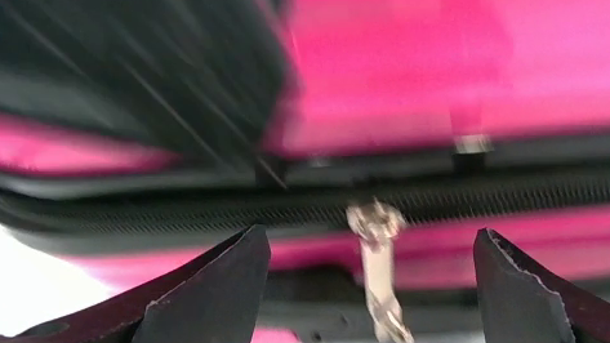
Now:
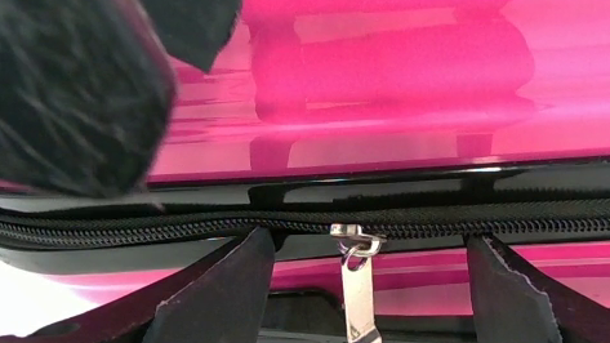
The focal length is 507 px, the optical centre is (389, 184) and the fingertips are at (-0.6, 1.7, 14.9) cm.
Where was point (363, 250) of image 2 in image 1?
[380, 228]
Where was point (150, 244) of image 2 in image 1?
[161, 230]
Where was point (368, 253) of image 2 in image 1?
[387, 226]
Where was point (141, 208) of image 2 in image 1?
[155, 193]
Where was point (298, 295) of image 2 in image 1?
[312, 273]
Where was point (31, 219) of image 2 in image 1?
[53, 206]
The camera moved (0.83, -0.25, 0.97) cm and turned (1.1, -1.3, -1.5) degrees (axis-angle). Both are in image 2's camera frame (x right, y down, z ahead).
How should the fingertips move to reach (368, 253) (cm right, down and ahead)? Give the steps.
Match in image 1: (387, 226)
Lens distortion: small
With the camera's turn undone = (387, 226) rotated by (-1.1, 1.3, 1.5) degrees = (397, 236)
Shift in x = 397 - 368 = 29 px
Pixels from centre = 397 - 389 = 8 px
Depth = (focal length * move right - pixels from centre * move ahead) / shift = (507 * 0.83 - 8 * 0.97) / 29 = (420.81 - 7.76) / 29 = 413.05 / 29 = 14.2 cm
Right of the camera = (x - centre x) * depth / focal length = (368 - 389) * 14.2 / 507 = -0.6 cm
Down from the camera = (y - centre y) * depth / focal length = (253 - 184) * 14.2 / 507 = 1.9 cm
Offset = (right, down, depth) - fingertips = (-0.6, 1.9, 14.2) - (-0.6, 1.7, 14.9) = (0.0, 0.2, -0.7) cm
Between the fingers? yes
